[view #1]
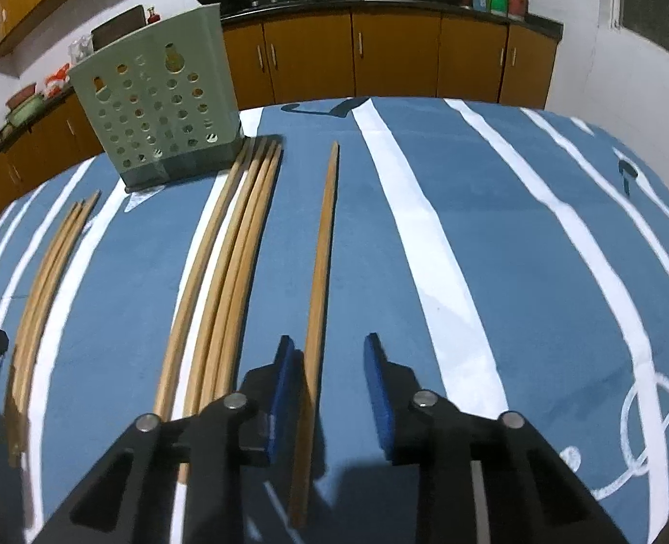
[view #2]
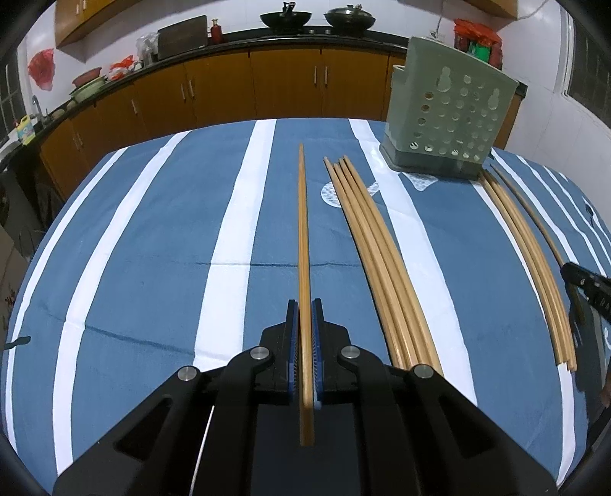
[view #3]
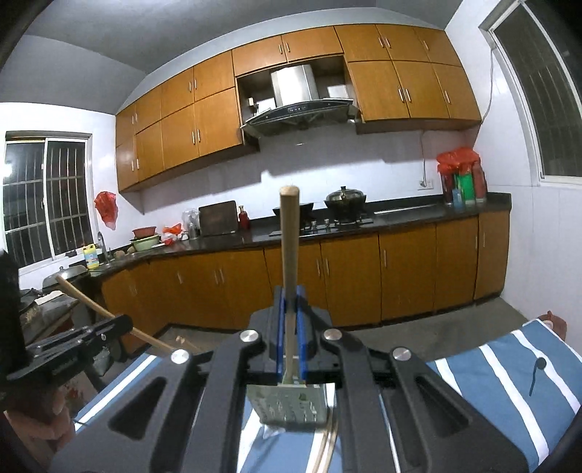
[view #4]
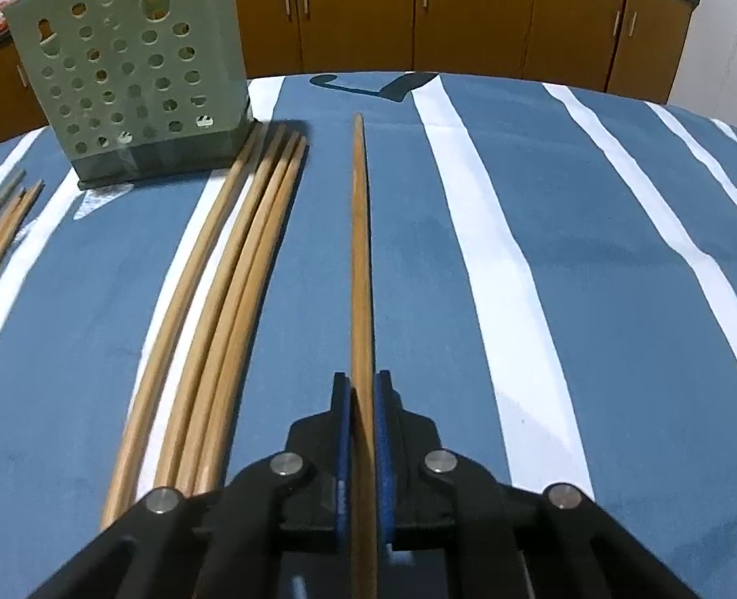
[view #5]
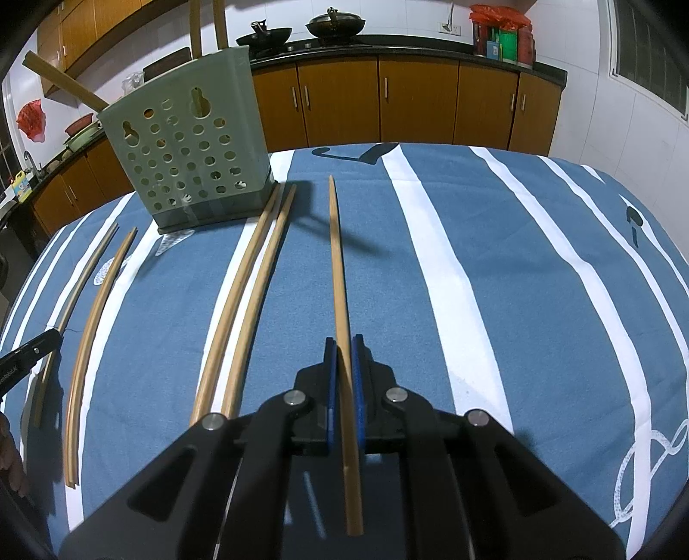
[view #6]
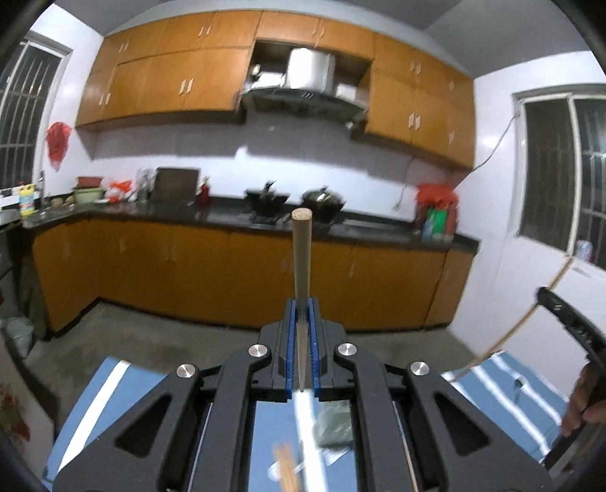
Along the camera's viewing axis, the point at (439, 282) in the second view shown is 145 mm out.
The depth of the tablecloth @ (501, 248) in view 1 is 169 mm.
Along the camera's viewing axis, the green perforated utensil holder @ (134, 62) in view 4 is 162 mm out.
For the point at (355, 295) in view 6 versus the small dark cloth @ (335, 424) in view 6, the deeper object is the point at (355, 295) in view 6.
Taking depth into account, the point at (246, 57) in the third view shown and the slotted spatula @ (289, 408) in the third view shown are 2204 mm apart.
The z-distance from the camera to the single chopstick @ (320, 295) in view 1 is 151 mm.
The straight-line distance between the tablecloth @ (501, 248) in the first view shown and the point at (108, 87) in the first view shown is 320 mm.
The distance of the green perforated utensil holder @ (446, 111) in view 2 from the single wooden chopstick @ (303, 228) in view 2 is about 185 mm.
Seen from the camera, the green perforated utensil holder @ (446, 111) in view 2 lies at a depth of 171 mm.
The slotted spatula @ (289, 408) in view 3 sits 292 mm from the camera.
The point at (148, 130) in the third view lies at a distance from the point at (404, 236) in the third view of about 2482 mm.
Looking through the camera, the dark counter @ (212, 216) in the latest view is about 1472 mm away.
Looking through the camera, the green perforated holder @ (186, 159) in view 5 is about 171 mm away.
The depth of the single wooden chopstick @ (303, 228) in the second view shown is 166 mm.
